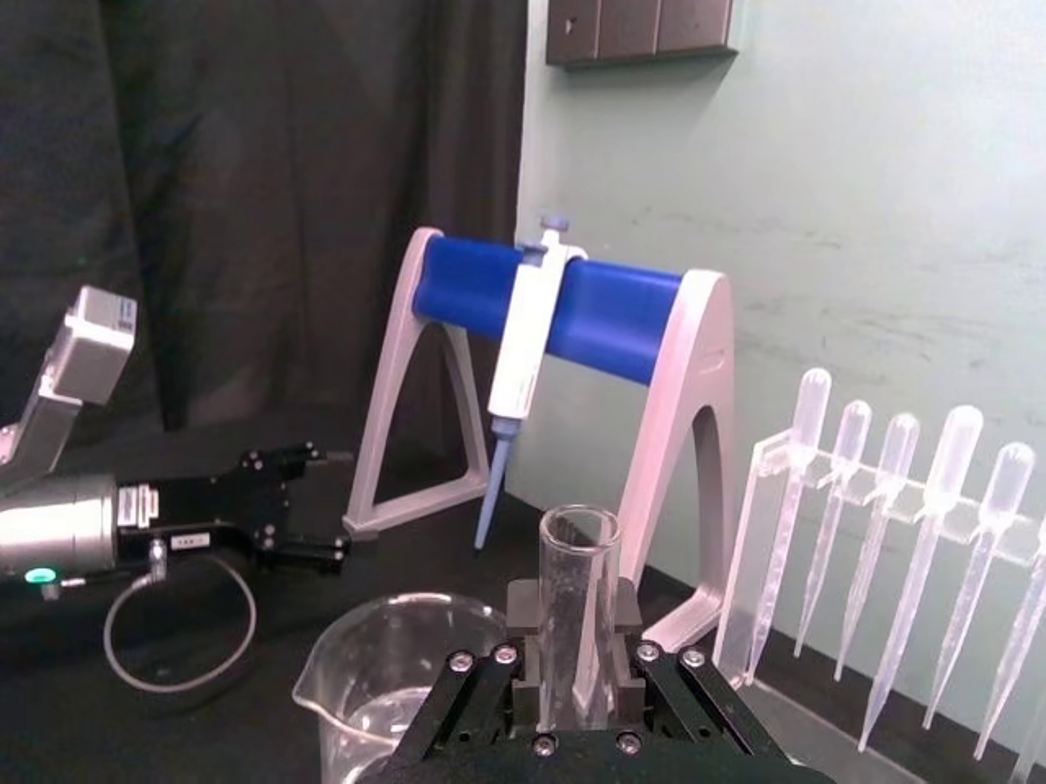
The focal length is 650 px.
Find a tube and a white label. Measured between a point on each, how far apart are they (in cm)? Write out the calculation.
Tube: pixel (579, 534), depth ≈ 14.3 cm
White label: pixel (190, 539), depth ≈ 38.3 cm
Gap across the image ≈ 21.9 cm
Depth gap = 38.3 - 14.3 = 24.0 cm
Distance = √(gap across the image² + depth gap²) = √(21.9² + 24.0²) = 32.5 cm
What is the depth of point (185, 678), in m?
0.41
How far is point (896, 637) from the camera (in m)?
0.33
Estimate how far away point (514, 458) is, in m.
1.10
